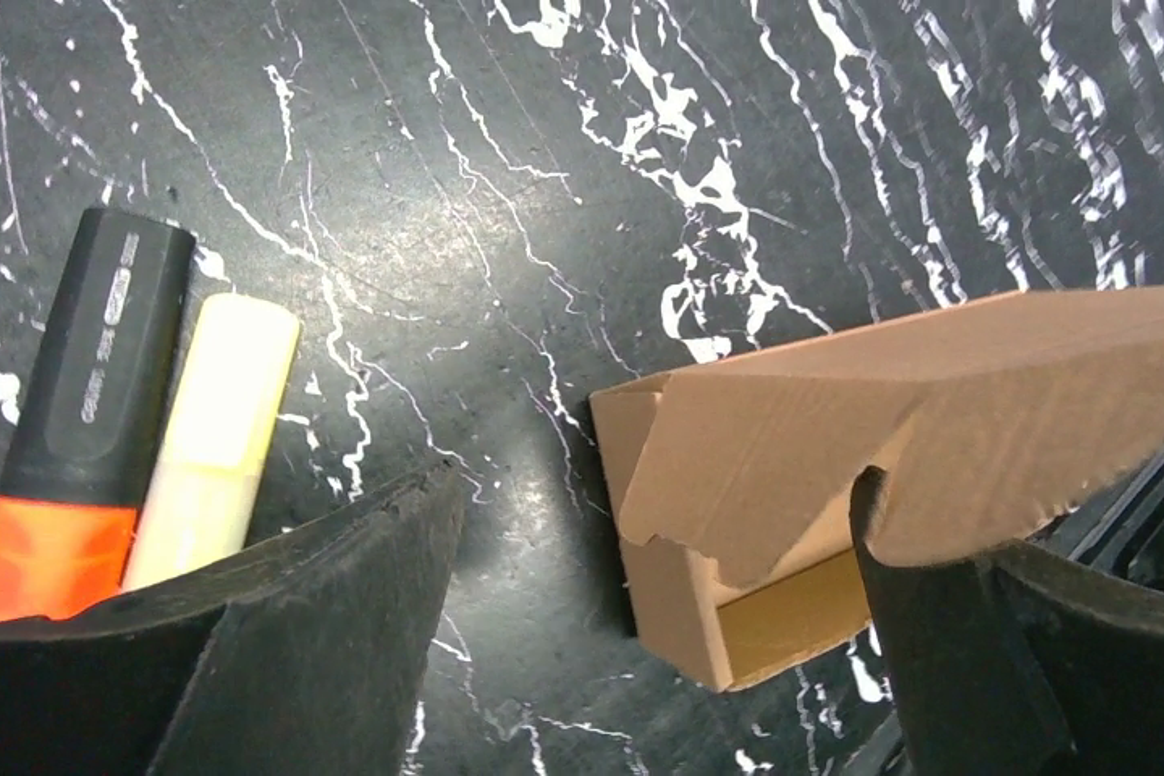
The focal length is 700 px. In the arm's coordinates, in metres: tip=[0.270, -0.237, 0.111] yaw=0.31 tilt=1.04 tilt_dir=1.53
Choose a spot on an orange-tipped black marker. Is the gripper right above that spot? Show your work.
Orange-tipped black marker: pixel (84, 443)
Going straight down, the gripper lands at: (513, 465)
Gap right in the image ≈ -0.110 m
Gap up in the image ≈ 0.007 m
Image right, in the arm's axes = (cos(yaw), sin(yaw)) = (cos(0.31), sin(0.31)) = (0.952, 0.305)
Image up, in the arm's axes = (-sin(yaw), cos(yaw)) = (-0.305, 0.952)
Move = gap right · image right + gap up · image up = -0.110 · (0.952, 0.305) + 0.007 · (-0.305, 0.952) = (-0.107, -0.027) m
New position = tip + move = (0.270, -0.237) + (-0.107, -0.027) = (0.163, -0.264) m
Length of the move = √((-0.107)² + (-0.027)²) = 0.110 m
Lined up (within 0.02 m)? 0.110 ≥ 0.02, so no
